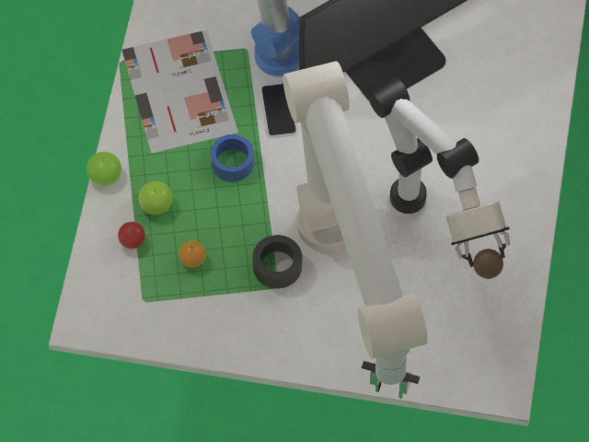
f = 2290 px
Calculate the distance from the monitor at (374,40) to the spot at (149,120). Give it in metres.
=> About 0.56 meters
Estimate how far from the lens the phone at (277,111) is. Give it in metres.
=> About 5.40 meters
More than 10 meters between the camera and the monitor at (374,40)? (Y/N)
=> N
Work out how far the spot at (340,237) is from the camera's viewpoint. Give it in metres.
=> About 5.21 meters
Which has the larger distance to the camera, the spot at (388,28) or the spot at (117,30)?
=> The spot at (117,30)
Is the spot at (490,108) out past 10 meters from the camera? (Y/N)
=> N
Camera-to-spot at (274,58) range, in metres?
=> About 5.43 meters
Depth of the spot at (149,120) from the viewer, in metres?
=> About 5.39 meters
